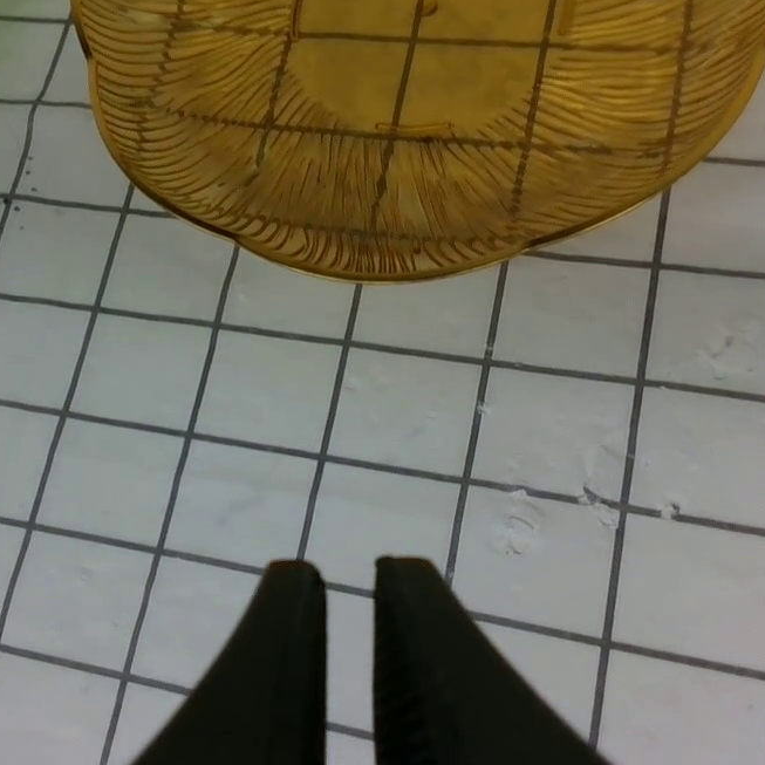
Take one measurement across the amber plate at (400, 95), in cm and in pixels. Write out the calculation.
Real span ≈ 21.7 cm
Edges: (93, 101), (748, 101)
Span in the image = 748 - 93 = 655 px
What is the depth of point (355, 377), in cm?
36.0
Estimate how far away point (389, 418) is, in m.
0.35
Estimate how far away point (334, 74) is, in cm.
39.9
